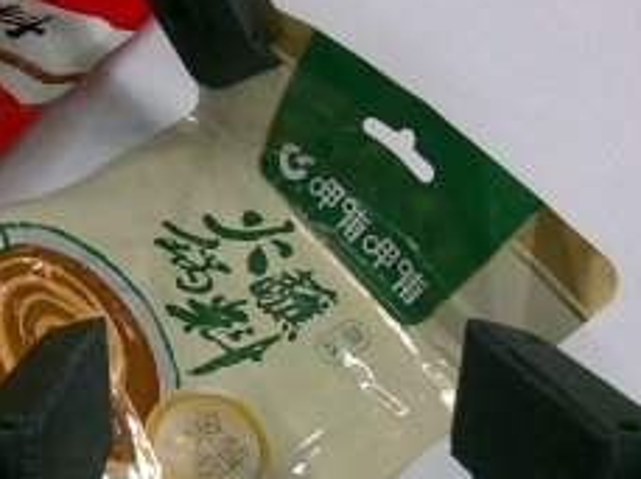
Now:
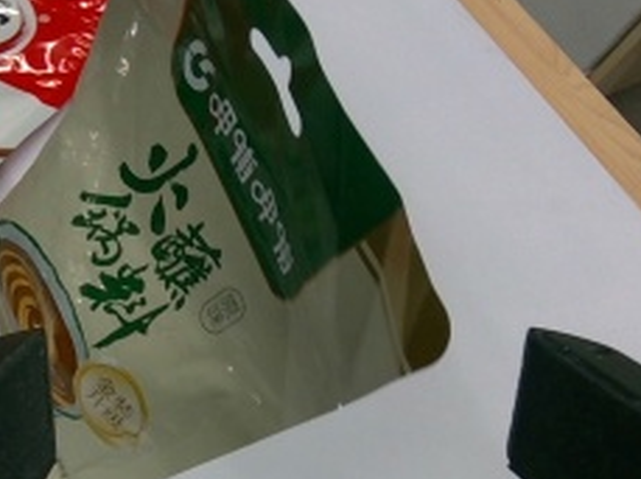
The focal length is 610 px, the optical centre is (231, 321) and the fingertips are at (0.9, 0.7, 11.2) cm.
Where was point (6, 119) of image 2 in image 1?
[71, 41]
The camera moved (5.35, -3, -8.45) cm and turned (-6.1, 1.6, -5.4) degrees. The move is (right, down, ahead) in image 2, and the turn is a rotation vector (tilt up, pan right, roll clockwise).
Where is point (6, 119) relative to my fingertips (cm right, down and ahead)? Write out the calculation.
Match in image 1: (71, 41)
Lens distortion: small
With the camera's turn undone = (71, 41) rotated by (6.1, -1.6, 5.4) degrees = (75, -60)
Disparity in y = -60 - 119 = -179 px
Pixels from centre = -60 - 321 = -381 px
Depth = (focal length · move down - pixels from centre · move ahead) / disparity = (610 · (-3) - (-381) · (-8.45)) / (-179) = (-1830 - 3219.45) / (-179) = -5049.45 / (-179) = 28.2 cm
Right of the camera = (x - centre x) · depth / focal length = (6 - 231) · 28.2 / 610 = -10.4 cm
Down from the camera = (y - centre y) · depth / focal length = (119 - 321) · 28.2 / 610 = -9.3 cm
From the fingertips = (right, down, depth) - fingertips = (-10.4, -9.3, 28.2) - (0.9, 0.7, 11.2) = (-11.3, -10.0, 17.0) cm
Between the fingers? no
